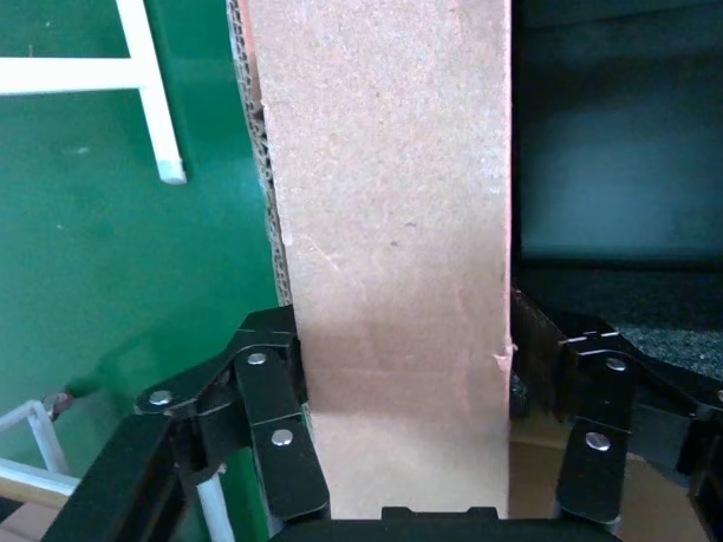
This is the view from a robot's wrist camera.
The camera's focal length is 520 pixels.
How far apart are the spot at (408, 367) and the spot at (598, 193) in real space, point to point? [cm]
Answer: 29.0 cm.
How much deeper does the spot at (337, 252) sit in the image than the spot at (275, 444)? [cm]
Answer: 3.1 cm.
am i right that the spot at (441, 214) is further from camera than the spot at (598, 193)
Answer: No.
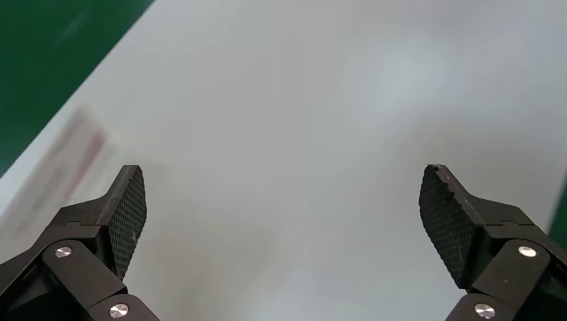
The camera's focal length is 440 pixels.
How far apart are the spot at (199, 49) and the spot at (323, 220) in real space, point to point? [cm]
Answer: 25.4 cm.
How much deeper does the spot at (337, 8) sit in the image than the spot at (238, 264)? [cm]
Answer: 10.7 cm.
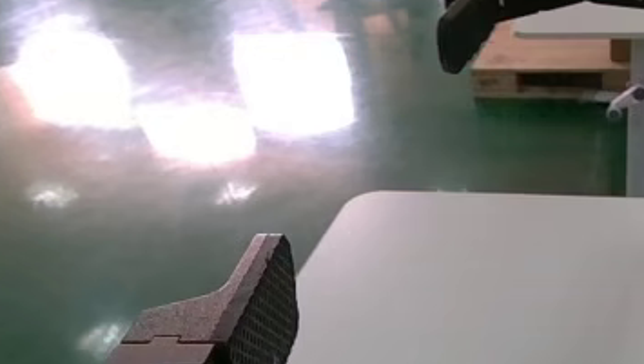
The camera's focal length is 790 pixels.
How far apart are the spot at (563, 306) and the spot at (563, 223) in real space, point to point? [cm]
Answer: 15.2 cm.
